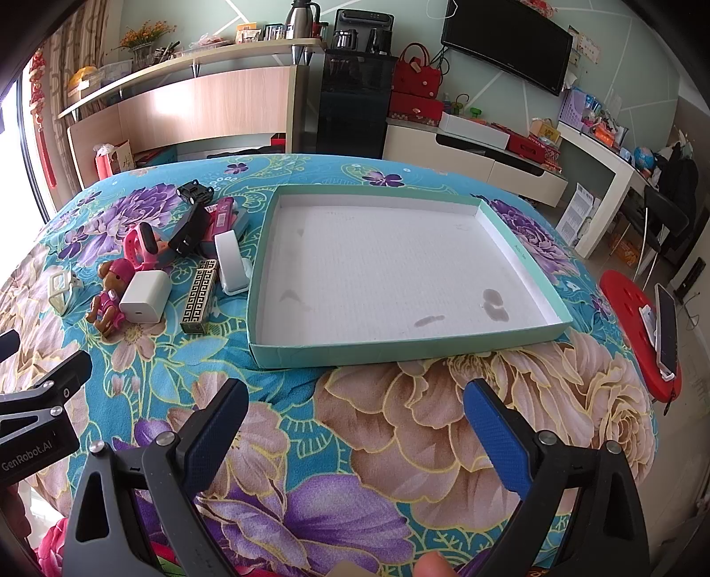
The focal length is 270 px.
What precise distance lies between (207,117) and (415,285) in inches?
61.95

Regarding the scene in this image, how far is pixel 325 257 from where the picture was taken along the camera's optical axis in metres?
0.27

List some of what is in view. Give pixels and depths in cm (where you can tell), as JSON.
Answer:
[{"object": "cloth-covered table", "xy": [400, 422], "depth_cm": 16.8}, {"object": "red stool", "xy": [639, 337]}, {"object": "shallow teal tray", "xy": [400, 349], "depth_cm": 18.4}]

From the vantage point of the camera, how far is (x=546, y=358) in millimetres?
211

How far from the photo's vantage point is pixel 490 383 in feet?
0.63

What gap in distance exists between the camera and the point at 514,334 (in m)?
0.20

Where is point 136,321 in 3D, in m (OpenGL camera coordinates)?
(-0.197, -0.015, -0.189)

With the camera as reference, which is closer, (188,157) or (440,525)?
(440,525)

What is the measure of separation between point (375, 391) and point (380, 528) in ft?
0.31

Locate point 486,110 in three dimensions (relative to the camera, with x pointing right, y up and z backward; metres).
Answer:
(0.867, 1.273, -1.286)

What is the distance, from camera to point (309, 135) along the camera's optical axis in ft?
4.56

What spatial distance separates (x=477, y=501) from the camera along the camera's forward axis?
0.432ft

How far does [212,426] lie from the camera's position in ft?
0.24

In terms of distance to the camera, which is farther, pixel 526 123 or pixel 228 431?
pixel 526 123

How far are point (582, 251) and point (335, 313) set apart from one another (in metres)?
1.88

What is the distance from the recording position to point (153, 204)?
319 mm

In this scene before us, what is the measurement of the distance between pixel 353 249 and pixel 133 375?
240 millimetres

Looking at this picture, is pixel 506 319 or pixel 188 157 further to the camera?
pixel 188 157
